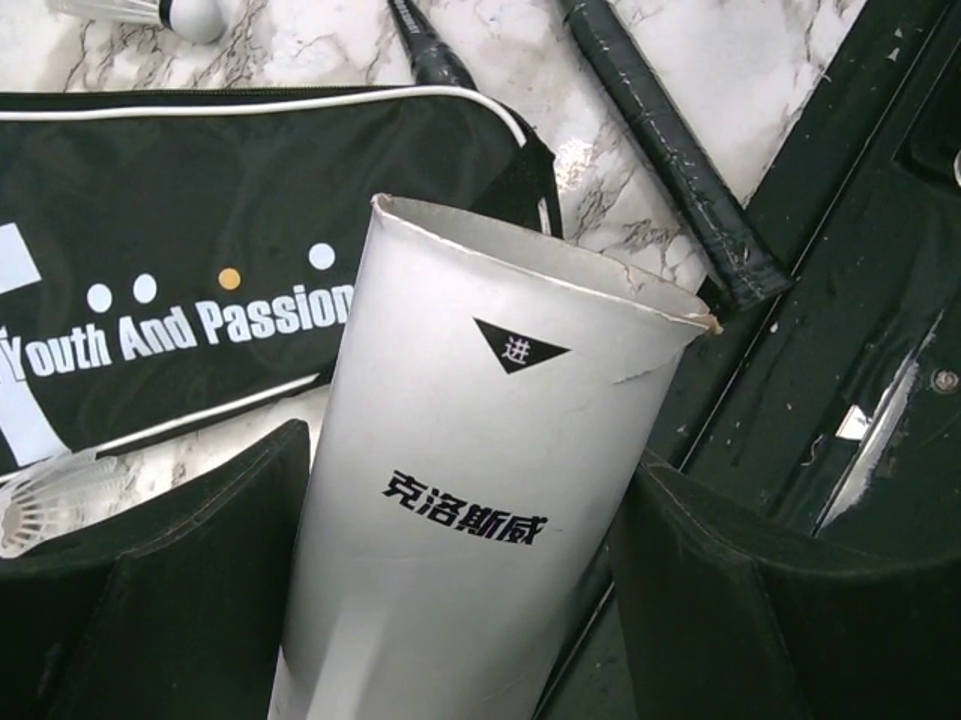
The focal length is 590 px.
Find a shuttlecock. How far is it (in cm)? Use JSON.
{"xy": [188, 26], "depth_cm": 29.3}
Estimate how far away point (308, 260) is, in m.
0.241
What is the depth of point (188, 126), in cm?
23.2
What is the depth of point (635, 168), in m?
0.282
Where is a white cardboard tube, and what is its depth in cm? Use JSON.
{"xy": [505, 368], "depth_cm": 8.6}
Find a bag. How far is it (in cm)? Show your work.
Pixel: (185, 228)
Edges: (275, 91), (281, 395)
Size in the image = √((281 - 275)² + (395 - 91)²) = 304 px
Actual size ≈ 12.5 cm
Depth = focal length × actual size / size in the image = 590 × 12.5 / 304 = 24.3 cm
